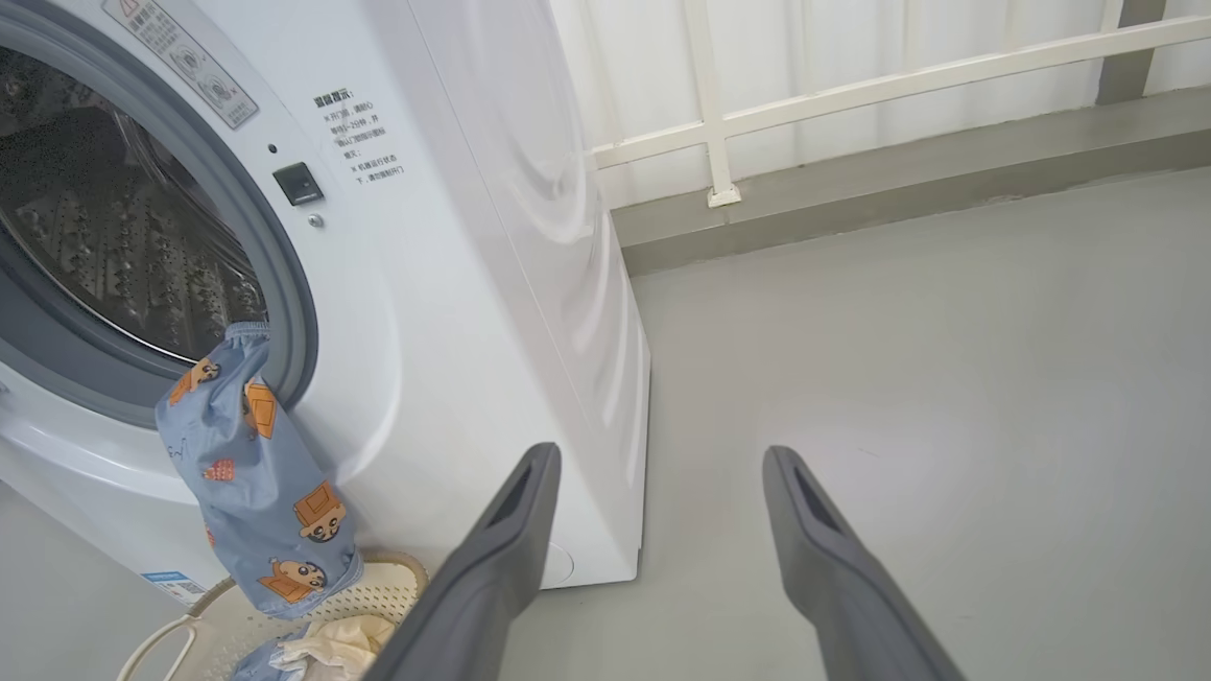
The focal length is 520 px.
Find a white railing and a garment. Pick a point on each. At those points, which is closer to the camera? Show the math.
White railing: at (801, 108), depth ≈ 101.3 cm
Garment: at (277, 515), depth ≈ 39.4 cm
Compare the depths: 39.4 < 101.3
Closer: garment
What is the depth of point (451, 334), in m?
0.341
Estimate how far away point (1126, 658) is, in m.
0.379
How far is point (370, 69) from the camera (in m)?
0.248
